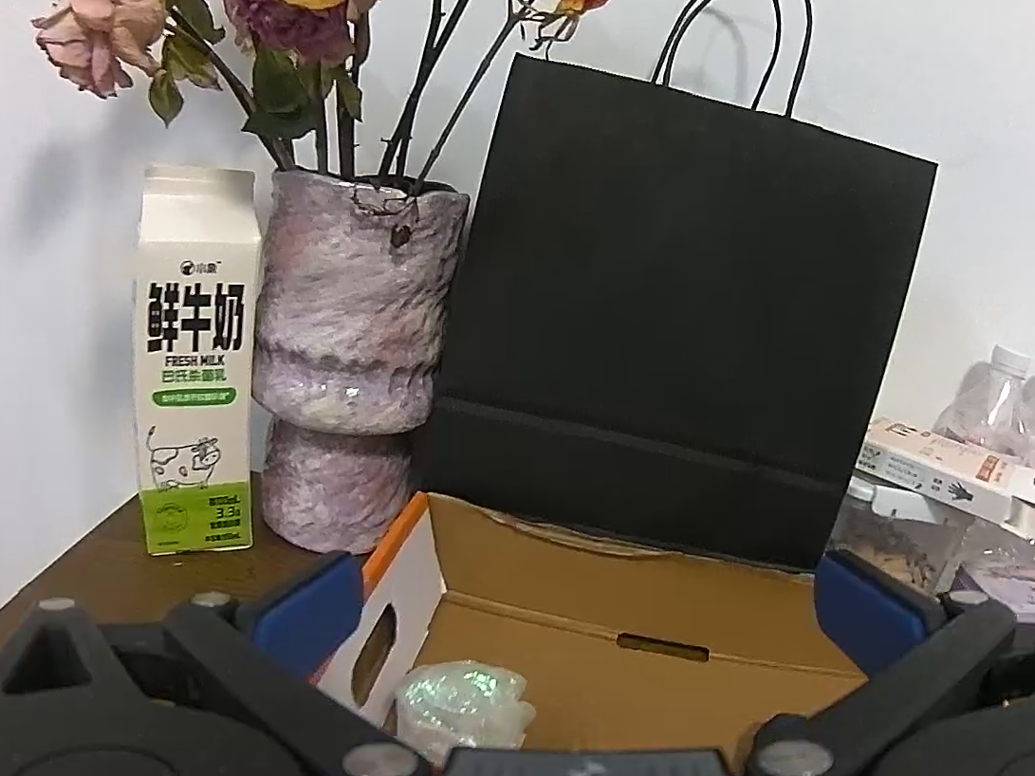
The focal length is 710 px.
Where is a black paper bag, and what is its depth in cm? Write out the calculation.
Position in the image: (680, 339)
Edges: (616, 538), (727, 104)
Size in pixels = sqrt((727 - 616)**2 + (538 - 104)**2) = 448 px
True size ~ 26.5 cm
Depth = focal length * true size / size in pixels = 710 * 26.5 / 448 = 42.0 cm
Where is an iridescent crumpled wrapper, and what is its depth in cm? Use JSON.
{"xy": [462, 709], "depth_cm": 26.7}
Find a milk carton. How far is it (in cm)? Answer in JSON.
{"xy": [196, 367], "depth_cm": 36.4}
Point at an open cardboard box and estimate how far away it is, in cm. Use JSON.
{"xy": [671, 600], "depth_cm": 41.7}
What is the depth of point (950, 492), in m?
0.410
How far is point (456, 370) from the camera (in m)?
0.408
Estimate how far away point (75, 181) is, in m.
0.485
